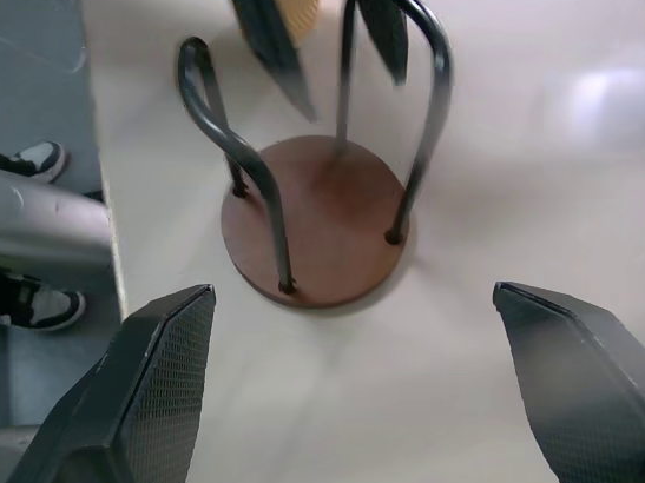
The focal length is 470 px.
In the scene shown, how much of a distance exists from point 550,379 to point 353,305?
0.170 meters

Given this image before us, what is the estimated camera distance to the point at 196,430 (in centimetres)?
8.5

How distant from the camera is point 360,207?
0.267 m

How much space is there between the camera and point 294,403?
22.7 centimetres

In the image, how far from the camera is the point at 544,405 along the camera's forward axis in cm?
8.1

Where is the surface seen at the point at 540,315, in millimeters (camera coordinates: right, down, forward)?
(39, 13, 84)

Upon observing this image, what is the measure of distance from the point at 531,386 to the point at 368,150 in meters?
0.210

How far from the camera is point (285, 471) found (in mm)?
212

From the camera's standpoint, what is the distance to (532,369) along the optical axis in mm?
86

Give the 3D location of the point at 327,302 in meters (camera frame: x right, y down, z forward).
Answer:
(0.003, 0.032, 0.245)

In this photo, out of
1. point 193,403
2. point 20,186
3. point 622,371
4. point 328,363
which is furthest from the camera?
point 20,186

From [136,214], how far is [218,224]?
47 millimetres

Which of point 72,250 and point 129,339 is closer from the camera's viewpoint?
point 129,339

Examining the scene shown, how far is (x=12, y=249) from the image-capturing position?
0.371m

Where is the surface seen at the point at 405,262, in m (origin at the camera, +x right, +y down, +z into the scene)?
(0.046, 0.012, 0.259)

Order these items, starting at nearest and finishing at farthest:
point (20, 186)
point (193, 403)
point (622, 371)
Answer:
point (622, 371) → point (193, 403) → point (20, 186)

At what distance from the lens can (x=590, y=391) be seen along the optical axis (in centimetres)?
7.0

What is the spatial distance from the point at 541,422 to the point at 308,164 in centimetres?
21.3

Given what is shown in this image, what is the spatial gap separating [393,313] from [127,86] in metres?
0.218

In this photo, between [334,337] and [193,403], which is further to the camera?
[334,337]

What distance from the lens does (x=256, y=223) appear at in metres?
0.261

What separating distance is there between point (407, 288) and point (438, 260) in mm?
24

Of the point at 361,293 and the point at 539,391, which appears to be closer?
the point at 539,391
